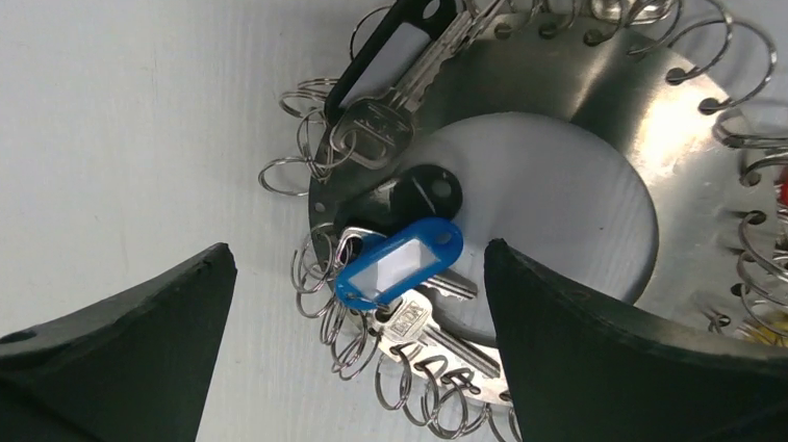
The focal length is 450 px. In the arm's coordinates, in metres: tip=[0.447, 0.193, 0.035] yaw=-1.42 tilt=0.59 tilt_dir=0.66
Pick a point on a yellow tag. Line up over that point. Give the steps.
Yellow tag: pixel (774, 329)
Going straight down, the gripper lands at: (364, 240)
Error right in the image ≈ 0.125 m
Error up in the image ≈ -0.015 m
Image right, in the arm's axes = (cos(yaw), sin(yaw)) = (cos(-1.42), sin(-1.42)) = (0.150, -0.989)
Image up, in the arm's axes = (-sin(yaw), cos(yaw)) = (0.989, 0.150)
Move = error right × image right + error up × image up = 0.125 × (0.150, -0.989) + (-0.015) × (0.989, 0.150) = (0.004, -0.126) m
Target = tip + move = (0.447, 0.193) + (0.004, -0.126) = (0.451, 0.067) m
Length of the move = √(0.004² + (-0.126)²) = 0.126 m
Lined up to begin with (within 0.02 m)? 0.126 ≥ 0.02, so no
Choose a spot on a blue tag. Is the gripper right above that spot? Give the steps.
Blue tag: pixel (400, 260)
Going straight down, the gripper lands at: (364, 240)
Error right in the image ≈ 0.014 m
Error up in the image ≈ -0.004 m
Image right, in the arm's axes = (cos(yaw), sin(yaw)) = (cos(-1.42), sin(-1.42)) = (0.150, -0.989)
Image up, in the arm's axes = (-sin(yaw), cos(yaw)) = (0.989, 0.150)
Move = error right × image right + error up × image up = 0.014 × (0.150, -0.989) + (-0.004) × (0.989, 0.150) = (-0.002, -0.014) m
Target = tip + move = (0.447, 0.193) + (-0.002, -0.014) = (0.445, 0.179) m
Length of the move = √((-0.002)² + (-0.014)²) = 0.014 m
Lined up (within 0.02 m)? 0.014 < 0.02, so yes
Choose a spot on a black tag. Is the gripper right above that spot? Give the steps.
Black tag: pixel (392, 36)
Going straight down, the gripper lands at: (364, 240)
Error right in the image ≈ 0.010 m
Error up in the image ≈ 0.066 m
Image right, in the arm's axes = (cos(yaw), sin(yaw)) = (cos(-1.42), sin(-1.42)) = (0.150, -0.989)
Image up, in the arm's axes = (-sin(yaw), cos(yaw)) = (0.989, 0.150)
Move = error right × image right + error up × image up = 0.010 × (0.150, -0.989) + 0.066 × (0.989, 0.150) = (0.067, 0.000) m
Target = tip + move = (0.447, 0.193) + (0.067, 0.000) = (0.514, 0.193) m
Length of the move = √(0.067² + 0.000²) = 0.067 m
Lined up (within 0.02 m)? 0.067 ≥ 0.02, so no
